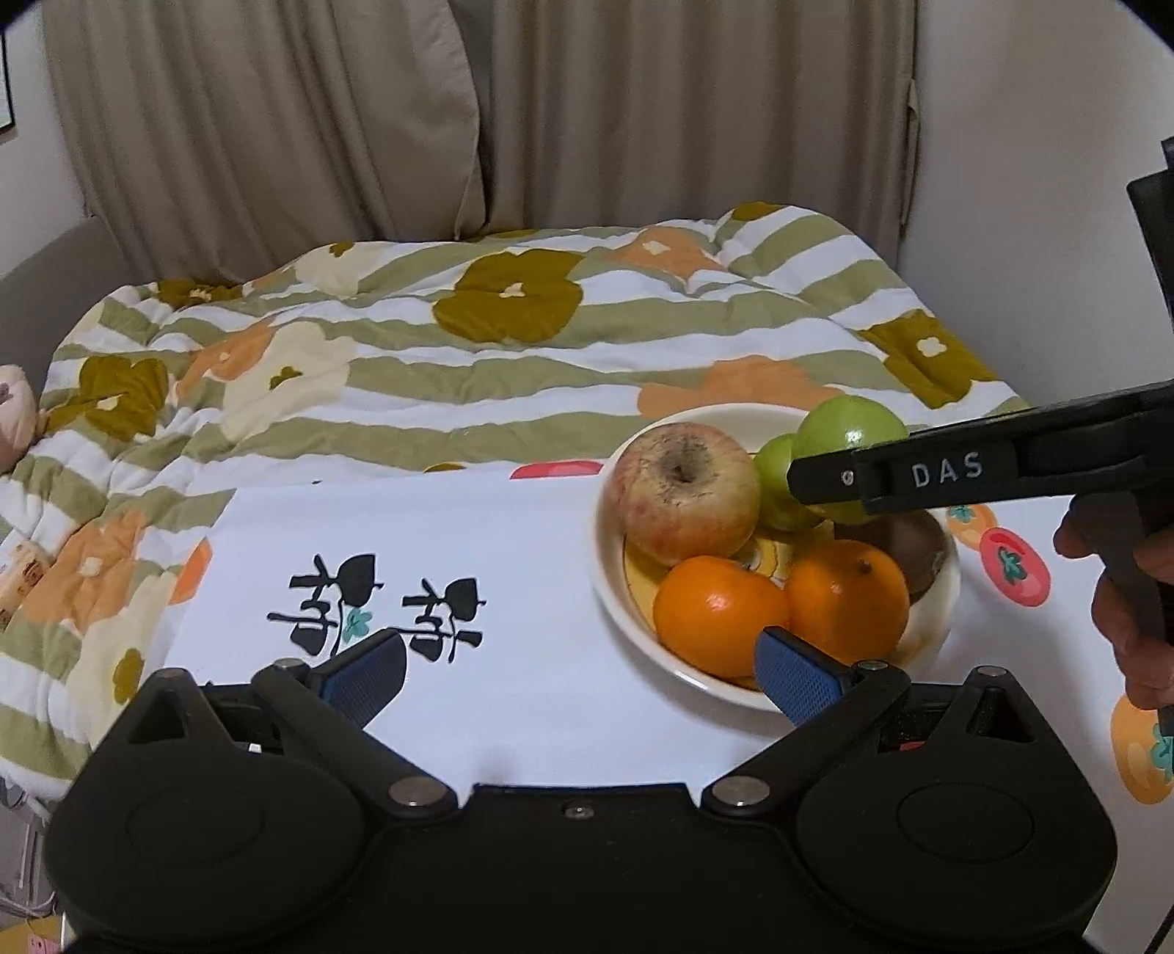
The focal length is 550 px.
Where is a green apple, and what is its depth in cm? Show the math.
Location: (780, 511)
Endpoints: (765, 444), (795, 531)
Apparent span = √((795 - 765)² + (531 - 444)²) = 92 px
Actual span ≈ 4.8 cm
Depth = focal length · actual span / apparent span = 550 · 4.8 / 92 = 28.7 cm
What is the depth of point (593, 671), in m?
0.252
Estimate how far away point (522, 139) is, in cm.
98.6
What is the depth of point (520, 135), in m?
0.975
